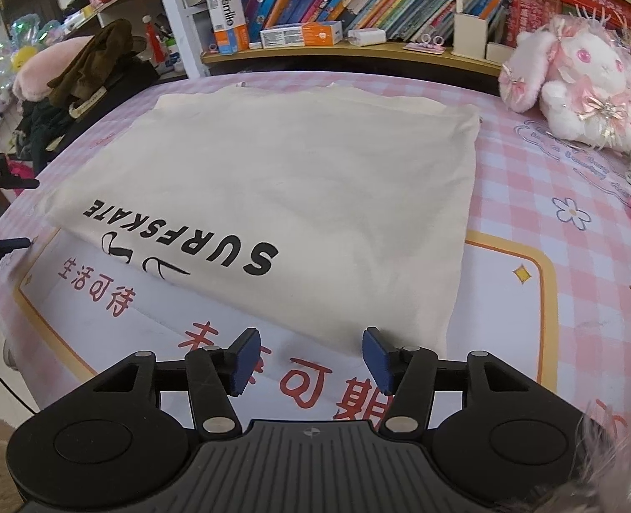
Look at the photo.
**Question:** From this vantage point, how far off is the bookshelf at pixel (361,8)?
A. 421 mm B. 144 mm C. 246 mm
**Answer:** A. 421 mm

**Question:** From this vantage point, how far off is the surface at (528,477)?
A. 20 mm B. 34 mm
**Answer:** B. 34 mm

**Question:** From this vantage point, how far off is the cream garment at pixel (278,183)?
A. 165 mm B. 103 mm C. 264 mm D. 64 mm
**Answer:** C. 264 mm

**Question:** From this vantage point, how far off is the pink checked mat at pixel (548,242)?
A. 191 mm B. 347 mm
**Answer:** A. 191 mm

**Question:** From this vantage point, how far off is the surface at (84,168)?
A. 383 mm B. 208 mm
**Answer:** A. 383 mm

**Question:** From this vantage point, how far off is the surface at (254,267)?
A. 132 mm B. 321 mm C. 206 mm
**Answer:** C. 206 mm

